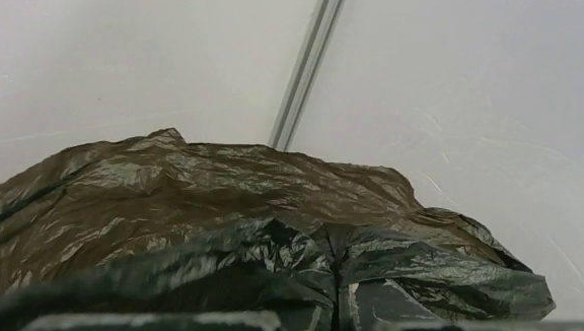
- I wonder if the point at (x=292, y=13) is further away from the camera than the point at (x=392, y=251).
- Yes
- How far is the point at (x=154, y=13) from me, looking through this camera? Answer in a sentence.
- It's 18.9 in away.
- For this photo, is the point at (x=314, y=307) or the point at (x=312, y=249) closer to the camera? Tell me briefly.
- Looks like the point at (x=314, y=307).
- what depth is the point at (x=292, y=56) at
Answer in a sentence.
- That's 27.3 in.
- Give me the depth of the point at (x=549, y=216). Tell me briefly.
- About 21.4 in.
